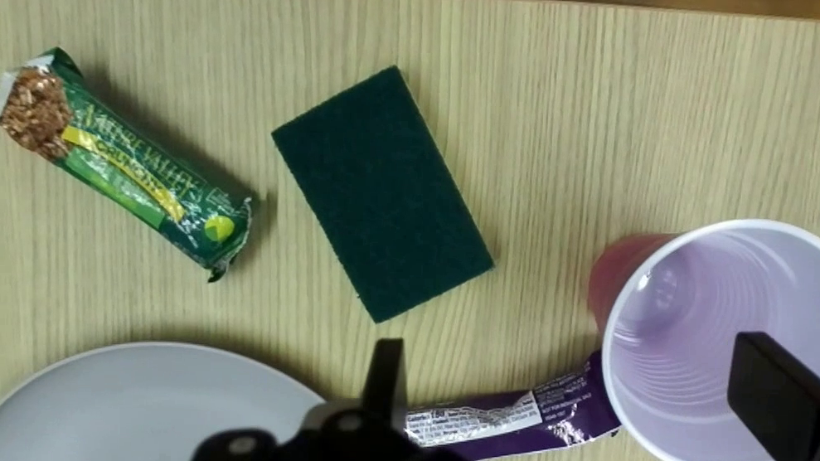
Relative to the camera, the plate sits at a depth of 0.343 metres.
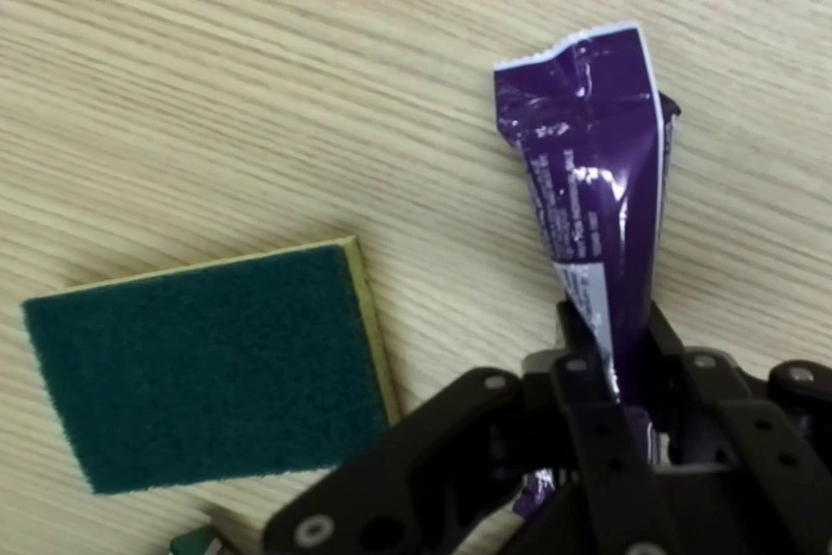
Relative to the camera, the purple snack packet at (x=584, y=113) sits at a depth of 0.131 metres.
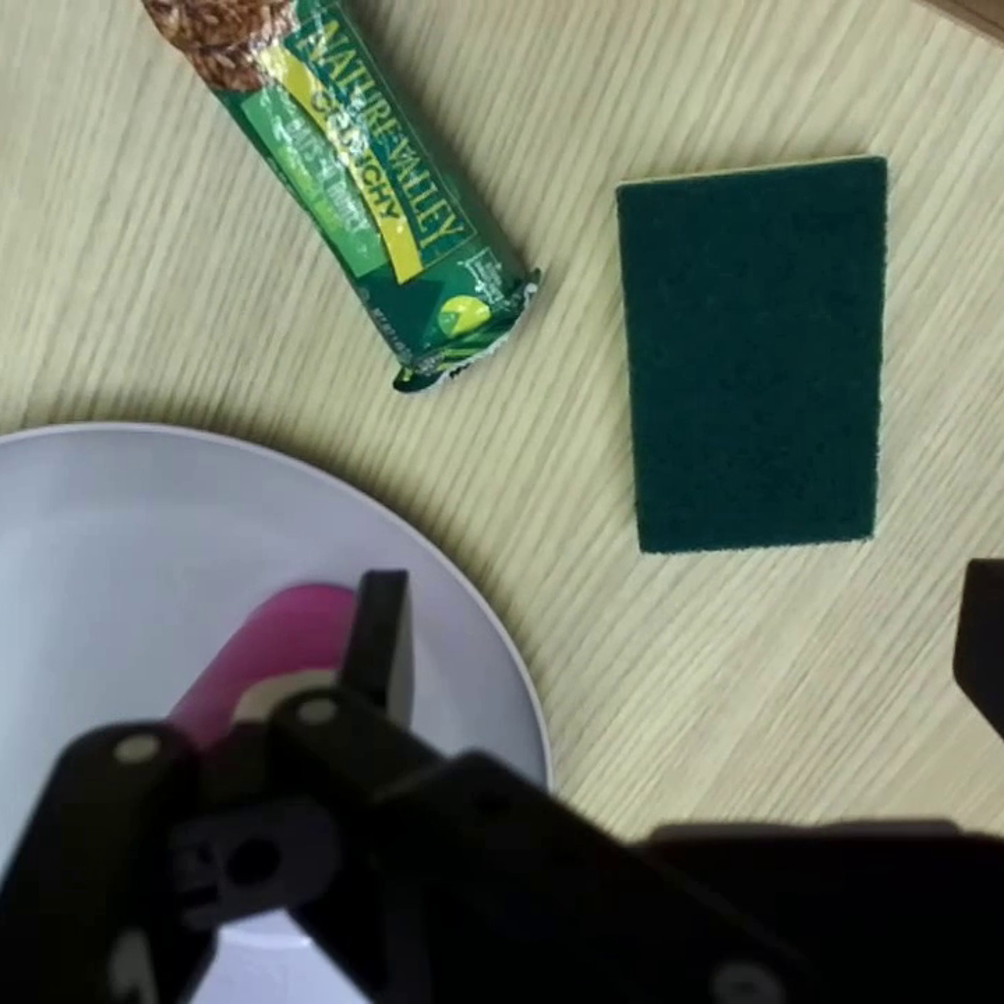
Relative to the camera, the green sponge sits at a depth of 0.274 metres.
